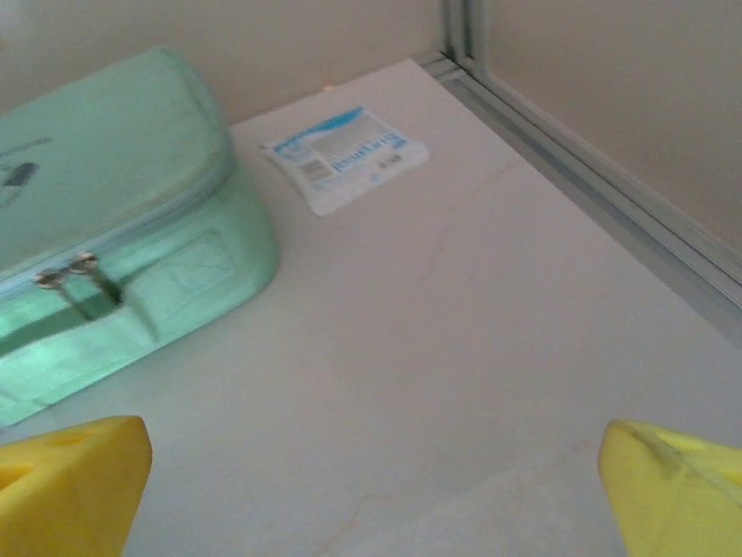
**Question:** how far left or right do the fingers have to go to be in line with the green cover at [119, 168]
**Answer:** Left: 13.7cm.

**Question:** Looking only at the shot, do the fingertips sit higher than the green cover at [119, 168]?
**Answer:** No.

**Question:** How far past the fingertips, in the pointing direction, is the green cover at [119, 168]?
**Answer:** Roughly 17.4cm.

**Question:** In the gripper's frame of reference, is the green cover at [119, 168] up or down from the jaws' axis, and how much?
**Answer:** Up: 1.6cm.

